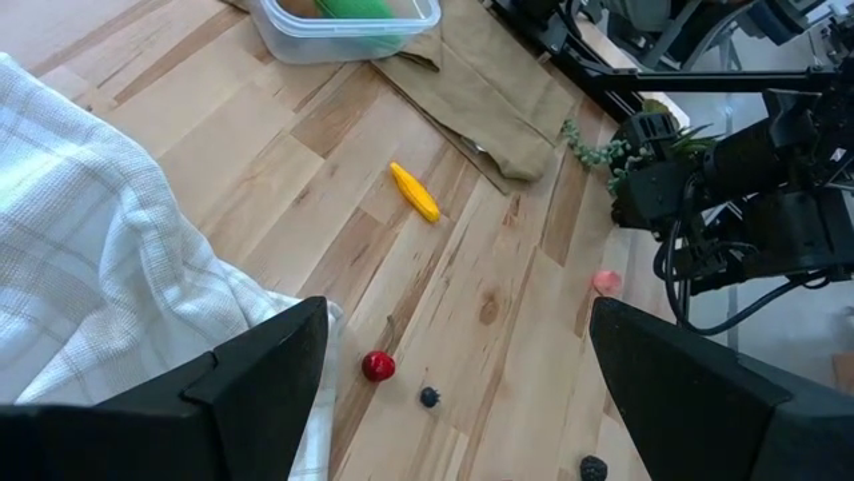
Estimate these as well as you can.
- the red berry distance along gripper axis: 6.6 inches.
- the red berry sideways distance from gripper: Left: 1.9 inches.
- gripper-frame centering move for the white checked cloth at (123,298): Left: 6.9 inches, down: 2.0 inches.
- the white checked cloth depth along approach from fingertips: 4.3 inches.
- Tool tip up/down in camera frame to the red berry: Down.
